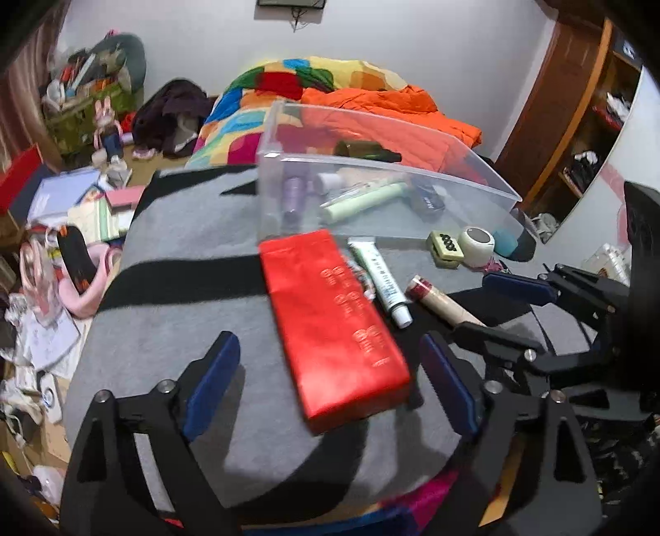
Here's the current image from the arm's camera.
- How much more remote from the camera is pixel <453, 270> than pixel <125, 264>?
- 5.9 cm
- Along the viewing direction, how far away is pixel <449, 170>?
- 32.2 cm
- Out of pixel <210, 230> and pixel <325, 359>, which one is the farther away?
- Pixel <210, 230>
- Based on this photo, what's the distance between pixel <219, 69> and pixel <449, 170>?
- 165.3 cm
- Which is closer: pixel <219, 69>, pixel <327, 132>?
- Pixel <327, 132>
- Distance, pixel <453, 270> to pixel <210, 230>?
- 21.7 cm
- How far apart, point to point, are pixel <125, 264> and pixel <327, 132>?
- 26.4 cm
